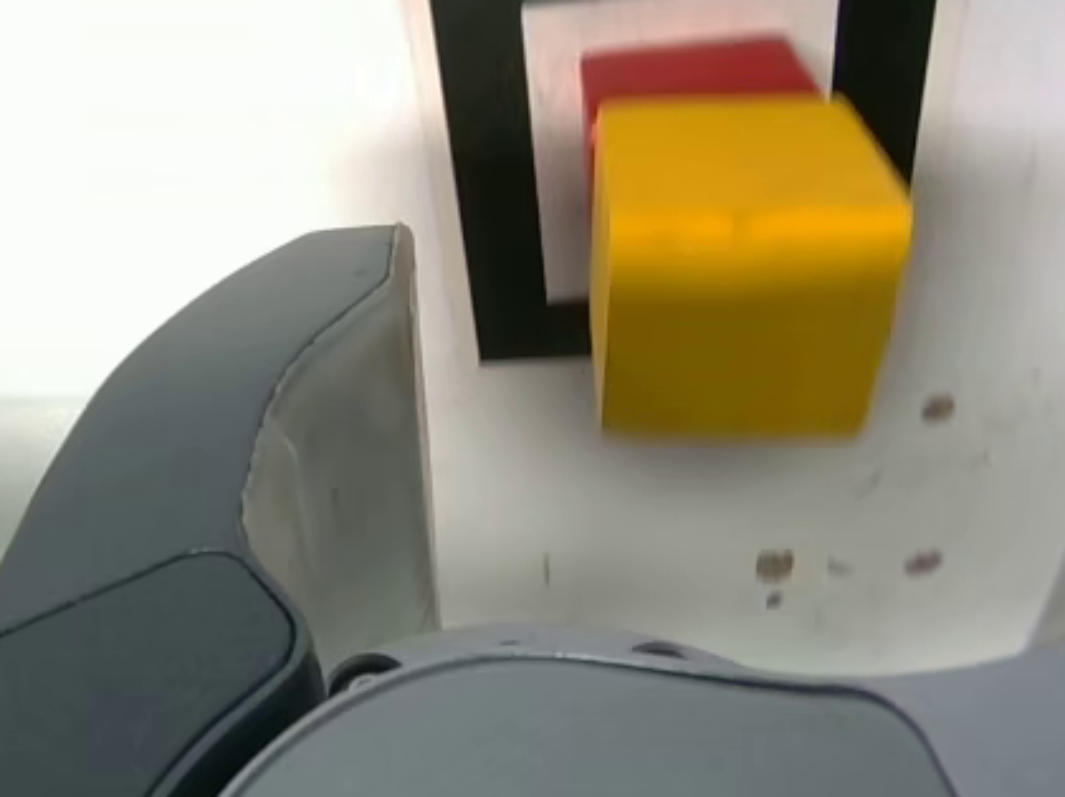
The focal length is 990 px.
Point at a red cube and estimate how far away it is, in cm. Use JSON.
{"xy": [684, 72], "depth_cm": 19.0}
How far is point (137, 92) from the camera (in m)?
0.22
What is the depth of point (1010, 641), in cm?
28.5
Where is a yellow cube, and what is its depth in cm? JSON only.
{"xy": [744, 259], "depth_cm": 13.4}
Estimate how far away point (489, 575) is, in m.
0.29
